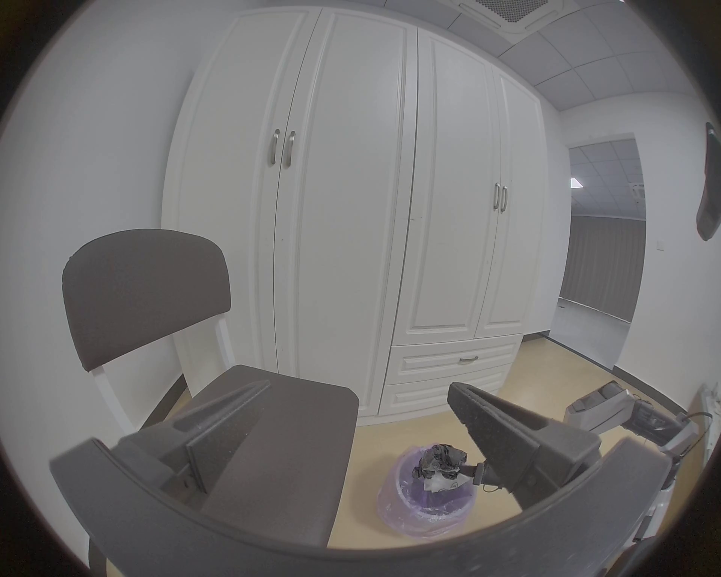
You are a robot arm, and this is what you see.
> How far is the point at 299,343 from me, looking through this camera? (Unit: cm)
61.3 centimeters.
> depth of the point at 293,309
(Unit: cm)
58.1 centimeters.
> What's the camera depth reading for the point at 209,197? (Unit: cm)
44.7 centimeters.
